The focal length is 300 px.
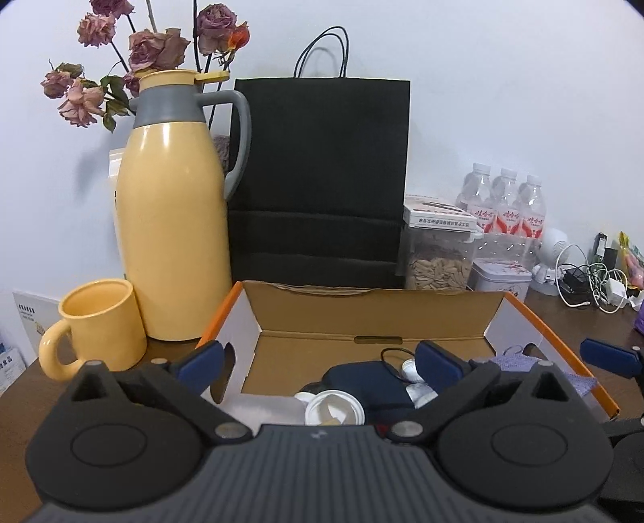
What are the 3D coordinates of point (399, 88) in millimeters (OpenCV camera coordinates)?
(106, -240, 339)

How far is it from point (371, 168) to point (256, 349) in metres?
0.273

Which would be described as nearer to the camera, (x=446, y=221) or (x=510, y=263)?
(x=446, y=221)

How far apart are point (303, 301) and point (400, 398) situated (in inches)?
6.05

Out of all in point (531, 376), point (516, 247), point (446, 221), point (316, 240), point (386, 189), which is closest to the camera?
point (531, 376)

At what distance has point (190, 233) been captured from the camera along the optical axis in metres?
0.298

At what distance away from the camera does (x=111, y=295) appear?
0.972 ft

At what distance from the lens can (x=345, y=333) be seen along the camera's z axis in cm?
34.9

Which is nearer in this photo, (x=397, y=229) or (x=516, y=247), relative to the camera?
(x=397, y=229)

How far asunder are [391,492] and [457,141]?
0.558 metres

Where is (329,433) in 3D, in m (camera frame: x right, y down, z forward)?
(0.002, 0.036, 0.058)

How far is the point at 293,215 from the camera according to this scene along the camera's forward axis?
1.387 ft

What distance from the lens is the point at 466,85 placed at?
42.6cm

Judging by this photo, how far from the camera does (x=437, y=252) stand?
0.414m

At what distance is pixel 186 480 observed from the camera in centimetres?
4.0

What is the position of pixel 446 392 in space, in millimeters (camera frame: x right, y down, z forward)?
(35, 35, 74)

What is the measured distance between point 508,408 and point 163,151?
0.332 m

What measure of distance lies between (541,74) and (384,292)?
22.70 inches

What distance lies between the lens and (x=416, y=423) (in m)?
0.062

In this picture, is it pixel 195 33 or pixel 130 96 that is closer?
pixel 195 33

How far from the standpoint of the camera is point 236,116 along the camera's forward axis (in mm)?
380

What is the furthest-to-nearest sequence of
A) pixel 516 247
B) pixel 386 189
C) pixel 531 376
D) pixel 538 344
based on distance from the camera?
pixel 516 247 > pixel 386 189 > pixel 538 344 > pixel 531 376

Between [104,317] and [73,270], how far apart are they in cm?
58.1
